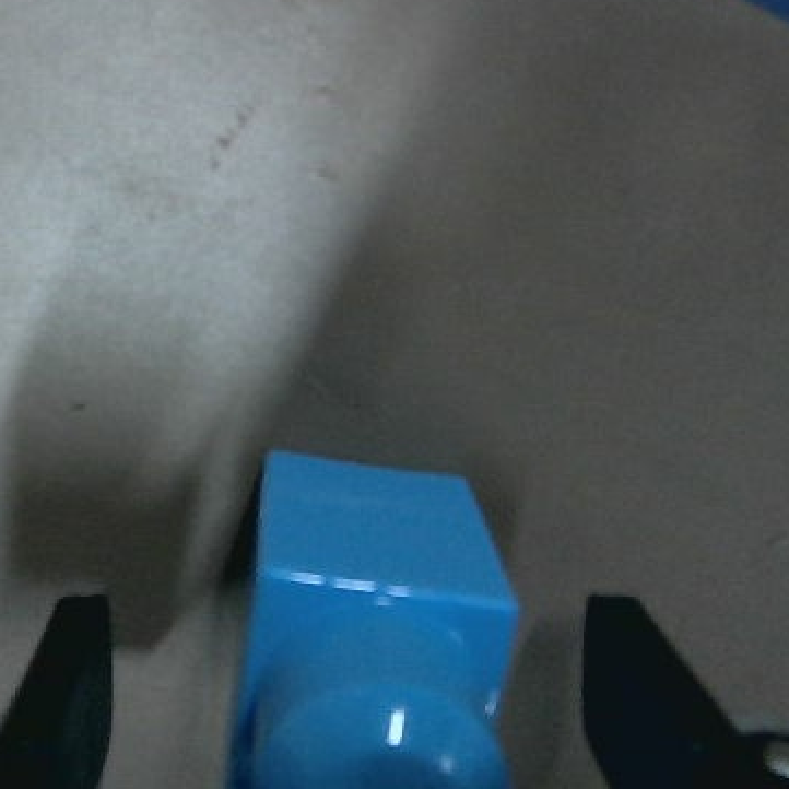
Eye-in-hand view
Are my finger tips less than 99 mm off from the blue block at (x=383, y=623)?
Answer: yep
